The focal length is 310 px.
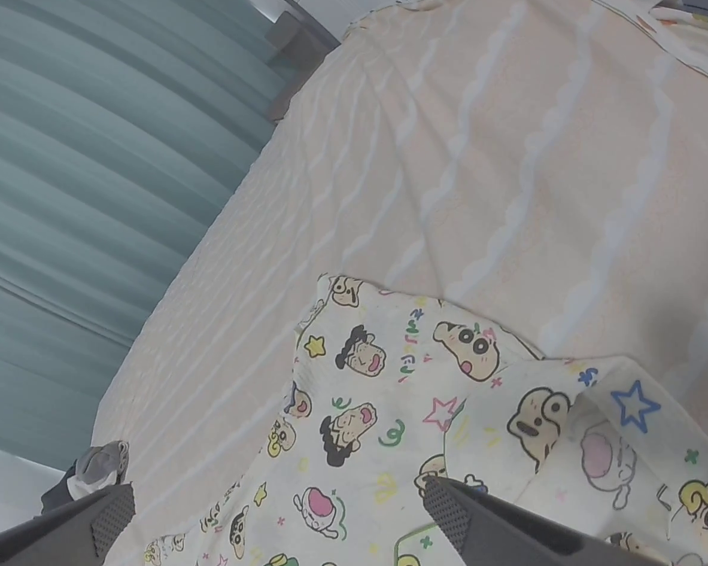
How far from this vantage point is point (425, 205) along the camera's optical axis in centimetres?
29.9

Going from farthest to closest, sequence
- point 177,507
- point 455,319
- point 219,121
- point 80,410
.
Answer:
point 80,410 → point 219,121 → point 177,507 → point 455,319

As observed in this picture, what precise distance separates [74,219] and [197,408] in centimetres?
125.7

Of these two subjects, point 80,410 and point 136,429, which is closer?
point 136,429

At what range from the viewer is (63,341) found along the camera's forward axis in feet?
3.872

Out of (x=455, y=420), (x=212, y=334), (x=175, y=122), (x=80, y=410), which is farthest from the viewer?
(x=80, y=410)

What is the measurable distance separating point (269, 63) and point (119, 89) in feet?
2.132

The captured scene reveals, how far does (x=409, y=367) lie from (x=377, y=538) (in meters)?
0.128

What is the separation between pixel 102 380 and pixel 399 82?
2018mm

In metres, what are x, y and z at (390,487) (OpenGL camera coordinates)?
(0.032, -0.140, -0.192)

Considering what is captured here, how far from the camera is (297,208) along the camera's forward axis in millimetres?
561

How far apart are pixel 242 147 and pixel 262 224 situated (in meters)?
0.858

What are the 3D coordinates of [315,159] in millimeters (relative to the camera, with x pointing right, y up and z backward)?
(-61, 219, -538)

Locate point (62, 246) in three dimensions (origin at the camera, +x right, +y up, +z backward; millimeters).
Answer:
(-1324, 232, -1039)

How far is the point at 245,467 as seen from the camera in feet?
0.992

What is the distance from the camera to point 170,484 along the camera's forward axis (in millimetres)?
382

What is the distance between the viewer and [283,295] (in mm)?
442

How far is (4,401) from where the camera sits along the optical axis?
3.387 feet

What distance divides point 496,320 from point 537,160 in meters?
0.120

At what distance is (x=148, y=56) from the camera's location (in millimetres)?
964

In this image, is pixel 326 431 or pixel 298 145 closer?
pixel 326 431

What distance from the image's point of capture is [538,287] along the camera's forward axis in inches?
8.32

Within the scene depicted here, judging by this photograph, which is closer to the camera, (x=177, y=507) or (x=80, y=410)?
(x=177, y=507)
